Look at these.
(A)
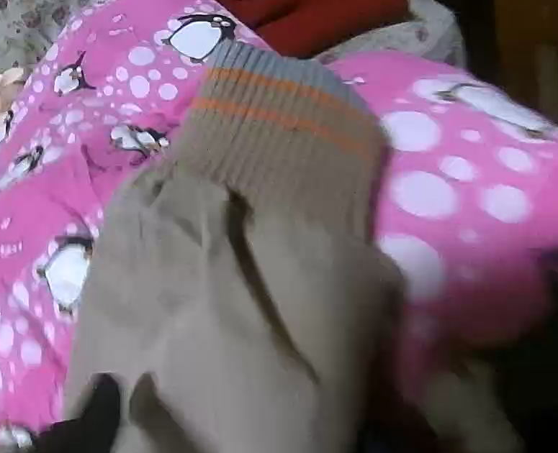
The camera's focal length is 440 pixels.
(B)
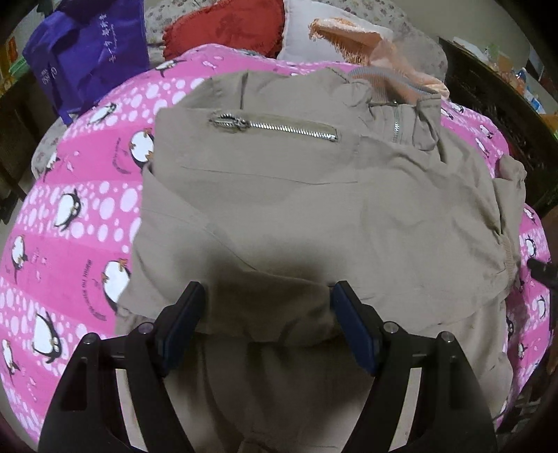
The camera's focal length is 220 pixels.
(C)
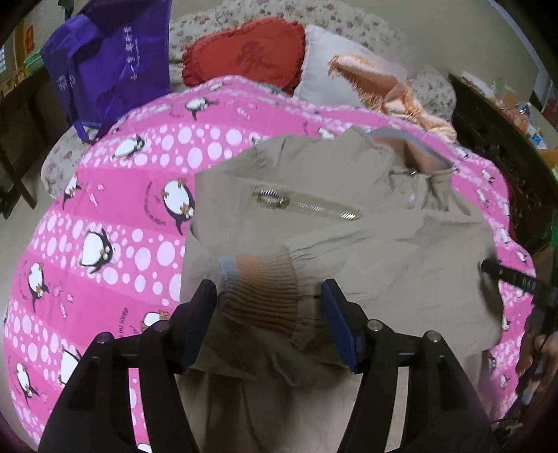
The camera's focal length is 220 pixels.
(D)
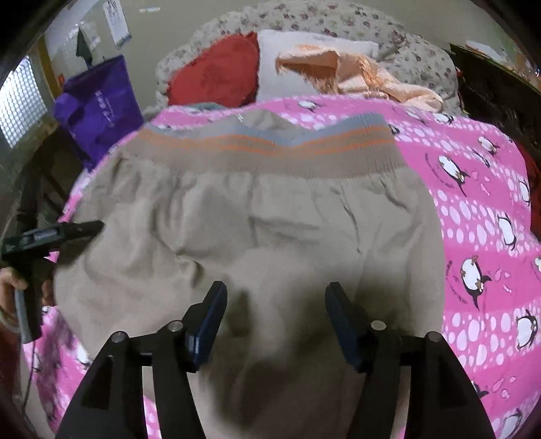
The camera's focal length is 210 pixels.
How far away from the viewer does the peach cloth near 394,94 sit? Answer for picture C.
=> I'd say 46.8 centimetres.
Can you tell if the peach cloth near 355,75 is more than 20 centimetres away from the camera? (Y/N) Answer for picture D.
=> Y
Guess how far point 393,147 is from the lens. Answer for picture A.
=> That's 15.7 centimetres.
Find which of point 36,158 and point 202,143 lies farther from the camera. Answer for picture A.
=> Point 36,158, I'd say.
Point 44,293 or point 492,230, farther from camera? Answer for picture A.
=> Point 44,293 is the more distant one.
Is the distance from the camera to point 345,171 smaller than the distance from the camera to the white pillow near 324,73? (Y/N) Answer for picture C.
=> Y
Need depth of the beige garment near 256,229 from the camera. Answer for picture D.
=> The depth is 15.2 centimetres.
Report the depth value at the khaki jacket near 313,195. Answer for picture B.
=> Roughly 15.3 centimetres.
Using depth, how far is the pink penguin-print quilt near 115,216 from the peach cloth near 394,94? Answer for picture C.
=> roughly 72.5 centimetres
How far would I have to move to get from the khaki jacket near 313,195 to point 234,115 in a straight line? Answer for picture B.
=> The distance is about 9.0 centimetres.
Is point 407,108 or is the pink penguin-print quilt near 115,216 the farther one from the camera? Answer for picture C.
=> Farther: point 407,108
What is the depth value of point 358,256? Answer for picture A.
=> About 12.1 centimetres from the camera.
